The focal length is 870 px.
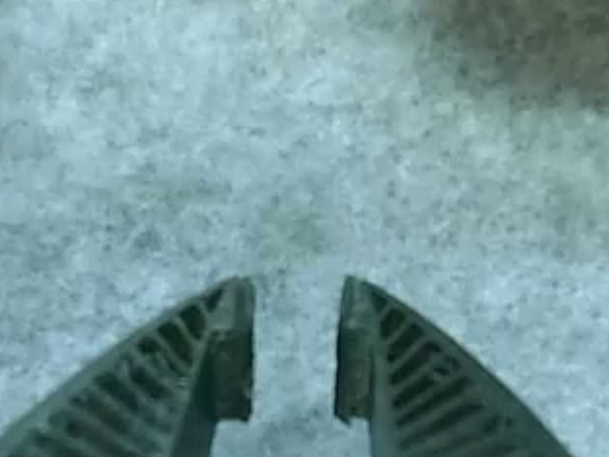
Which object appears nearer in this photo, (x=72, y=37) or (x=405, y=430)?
(x=405, y=430)

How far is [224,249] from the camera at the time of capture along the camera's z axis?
13.9 cm

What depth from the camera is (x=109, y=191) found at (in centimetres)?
14.1

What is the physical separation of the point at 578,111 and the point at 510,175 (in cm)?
1.5

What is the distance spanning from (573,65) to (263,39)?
5.0 cm

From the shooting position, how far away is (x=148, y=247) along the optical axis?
0.140 metres

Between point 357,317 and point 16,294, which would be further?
point 16,294

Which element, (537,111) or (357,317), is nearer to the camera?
(357,317)

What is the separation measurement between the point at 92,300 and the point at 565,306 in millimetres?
73

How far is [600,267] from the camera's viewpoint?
13.6 cm

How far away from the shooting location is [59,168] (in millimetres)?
141

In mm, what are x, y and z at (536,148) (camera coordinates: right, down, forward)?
(37, -13, 137)

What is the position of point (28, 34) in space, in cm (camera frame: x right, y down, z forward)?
(-4.6, -3.2, 14.3)

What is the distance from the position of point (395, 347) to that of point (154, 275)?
0.146ft

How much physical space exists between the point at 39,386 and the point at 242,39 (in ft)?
0.206

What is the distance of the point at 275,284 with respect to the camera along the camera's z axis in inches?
5.45

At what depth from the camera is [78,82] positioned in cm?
14.2

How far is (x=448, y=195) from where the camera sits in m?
0.138

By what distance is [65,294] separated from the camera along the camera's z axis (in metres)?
0.140

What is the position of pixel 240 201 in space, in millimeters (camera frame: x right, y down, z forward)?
(-10, -4, 139)

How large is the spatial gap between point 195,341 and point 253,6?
0.191 feet
